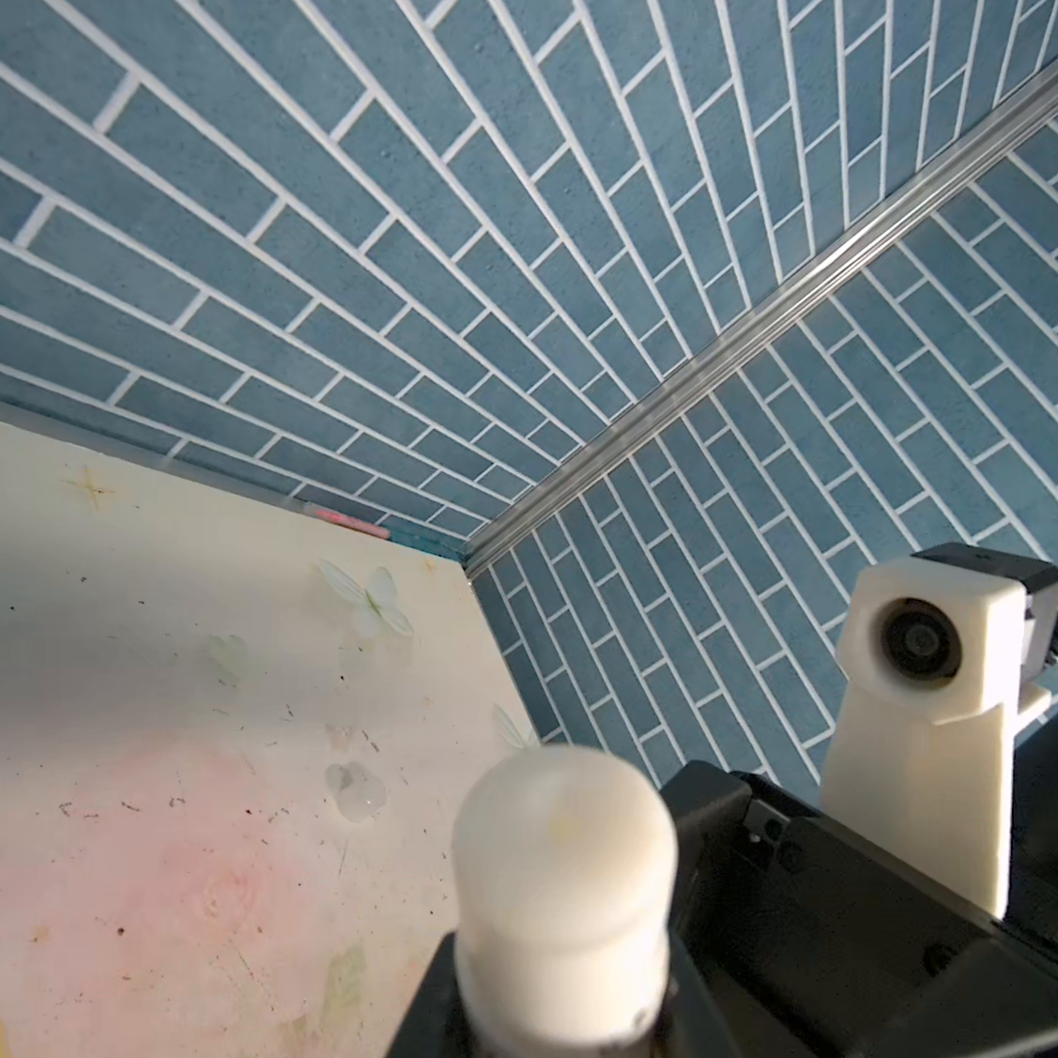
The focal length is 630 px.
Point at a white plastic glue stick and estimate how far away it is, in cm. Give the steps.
Location: (562, 831)
Edges: (458, 924), (666, 924)
Span in pixels = 666 - 458 = 208 px
Actual span ~ 2.2 cm
Depth = focal length * actual span / span in pixels = 630 * 2.2 / 208 = 6.7 cm
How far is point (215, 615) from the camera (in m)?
0.460
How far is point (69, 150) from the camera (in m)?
0.336
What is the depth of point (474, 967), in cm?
6.8
